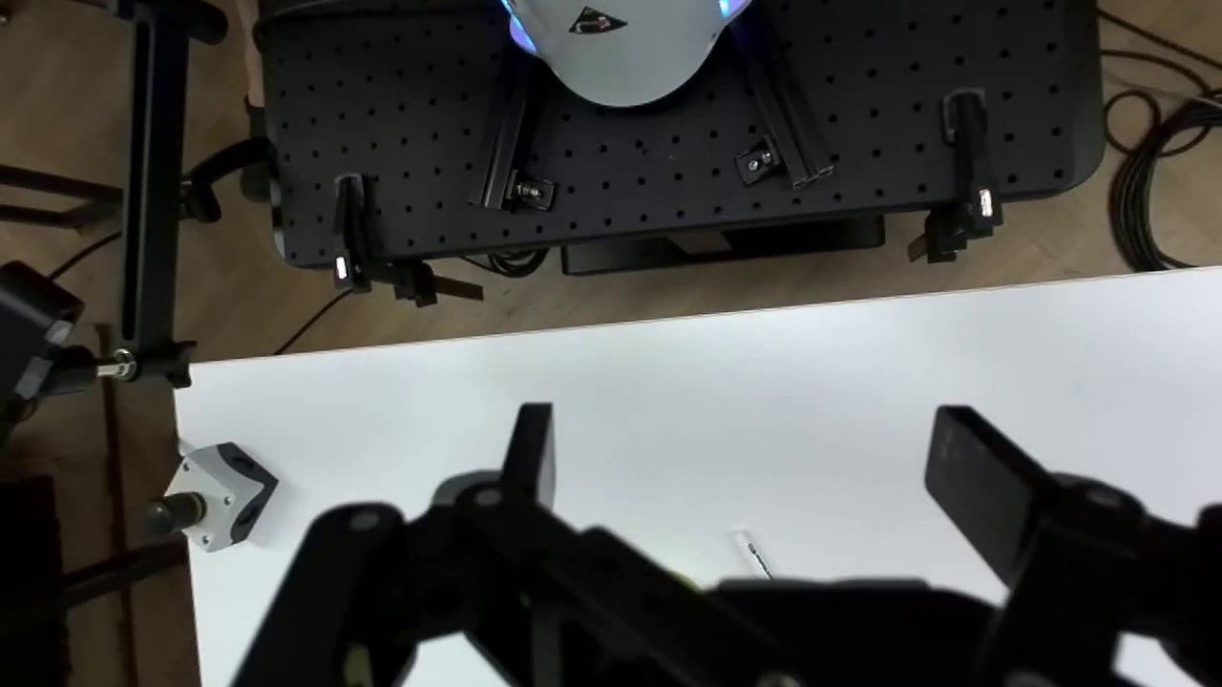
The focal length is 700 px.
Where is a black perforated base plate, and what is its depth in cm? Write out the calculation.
Location: (379, 79)
Edges: (277, 146), (1098, 67)
Size in pixels = sqrt((1098 - 277)^2 + (146 - 67)^2) = 825 px
Real size: about 67.4 cm
Distance = focal length * real size / size in pixels = 700 * 67.4 / 825 = 57.2 cm
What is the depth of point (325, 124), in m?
0.64
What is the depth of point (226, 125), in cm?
162.0
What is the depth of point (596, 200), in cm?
58.2
